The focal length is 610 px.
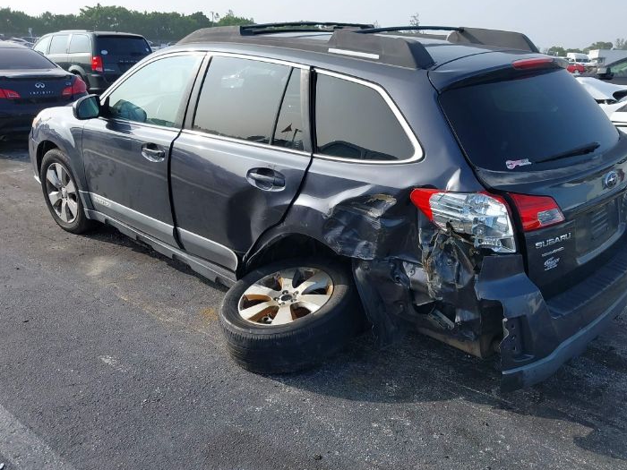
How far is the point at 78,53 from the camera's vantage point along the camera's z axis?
15.0m

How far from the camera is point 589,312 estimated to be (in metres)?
2.86

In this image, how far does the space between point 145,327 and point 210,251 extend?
0.62 meters

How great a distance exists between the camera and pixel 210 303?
13.8 ft

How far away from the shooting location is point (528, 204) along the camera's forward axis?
104 inches

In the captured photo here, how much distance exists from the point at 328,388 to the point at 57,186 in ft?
11.5

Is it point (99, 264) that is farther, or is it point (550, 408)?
point (99, 264)

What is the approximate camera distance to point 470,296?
263cm

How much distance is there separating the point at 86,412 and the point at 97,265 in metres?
2.03

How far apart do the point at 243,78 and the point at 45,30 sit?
64.7 m

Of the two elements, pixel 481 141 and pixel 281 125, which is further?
pixel 281 125

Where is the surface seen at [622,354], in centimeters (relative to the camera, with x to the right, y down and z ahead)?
(175, 68, 345)

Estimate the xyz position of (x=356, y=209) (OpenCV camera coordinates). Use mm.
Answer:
(205, -121, 2946)

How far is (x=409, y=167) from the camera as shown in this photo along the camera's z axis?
2.78 meters

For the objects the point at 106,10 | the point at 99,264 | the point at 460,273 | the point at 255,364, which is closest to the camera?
the point at 460,273

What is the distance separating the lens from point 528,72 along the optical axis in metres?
3.20

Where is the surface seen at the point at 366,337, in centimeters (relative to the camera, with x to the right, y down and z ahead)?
(32, 62, 372)

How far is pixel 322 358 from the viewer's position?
3.22 metres

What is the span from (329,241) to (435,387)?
951 millimetres

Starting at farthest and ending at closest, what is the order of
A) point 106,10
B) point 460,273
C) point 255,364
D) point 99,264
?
1. point 106,10
2. point 99,264
3. point 255,364
4. point 460,273

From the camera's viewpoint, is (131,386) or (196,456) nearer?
(196,456)

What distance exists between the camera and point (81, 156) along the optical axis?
4.94 m

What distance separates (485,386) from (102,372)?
205 cm
